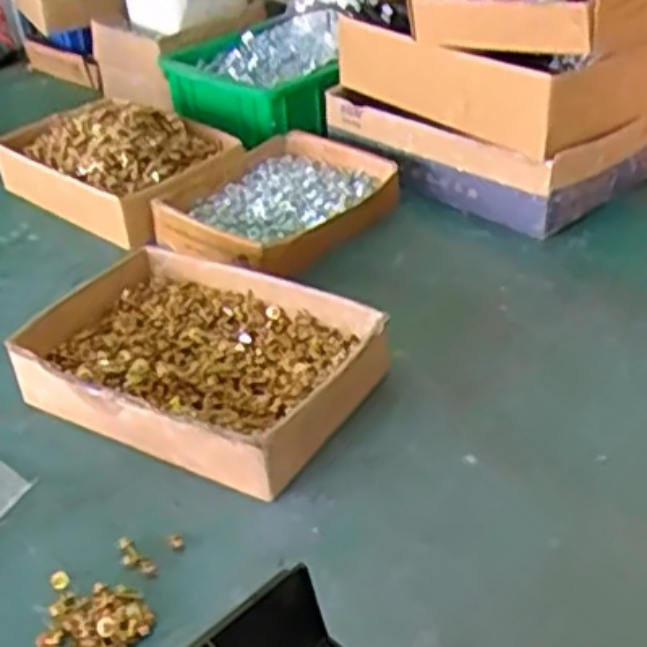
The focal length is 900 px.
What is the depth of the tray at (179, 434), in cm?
59.5
